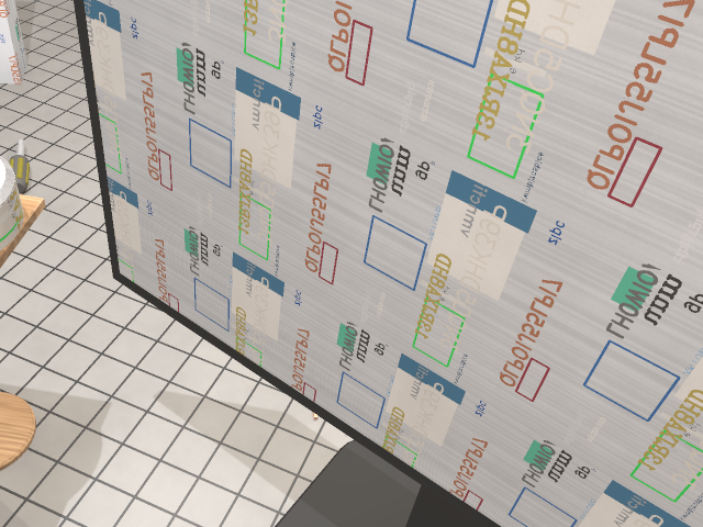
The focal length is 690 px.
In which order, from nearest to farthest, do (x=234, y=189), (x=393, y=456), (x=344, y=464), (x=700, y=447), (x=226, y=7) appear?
(x=700, y=447) < (x=226, y=7) < (x=234, y=189) < (x=393, y=456) < (x=344, y=464)

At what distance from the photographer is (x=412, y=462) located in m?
0.394

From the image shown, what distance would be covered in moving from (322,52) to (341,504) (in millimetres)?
357

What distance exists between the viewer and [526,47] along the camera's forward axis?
23.1cm

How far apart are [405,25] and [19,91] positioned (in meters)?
0.790

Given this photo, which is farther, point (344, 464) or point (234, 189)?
point (344, 464)

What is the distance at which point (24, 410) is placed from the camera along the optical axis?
544 millimetres

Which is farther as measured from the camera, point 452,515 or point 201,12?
point 452,515

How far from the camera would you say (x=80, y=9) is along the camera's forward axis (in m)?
0.356

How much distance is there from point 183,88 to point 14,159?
502 millimetres

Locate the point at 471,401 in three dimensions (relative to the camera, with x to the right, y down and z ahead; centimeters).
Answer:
(5.9, 6.7, 33.8)

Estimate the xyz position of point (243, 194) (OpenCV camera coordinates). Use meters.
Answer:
(-0.056, -0.035, 0.357)

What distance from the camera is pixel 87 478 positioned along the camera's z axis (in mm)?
518

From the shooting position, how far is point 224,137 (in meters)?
0.343

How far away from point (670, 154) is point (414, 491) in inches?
14.97

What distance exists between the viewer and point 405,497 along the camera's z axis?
529mm

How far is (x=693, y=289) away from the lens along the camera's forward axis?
0.792 feet
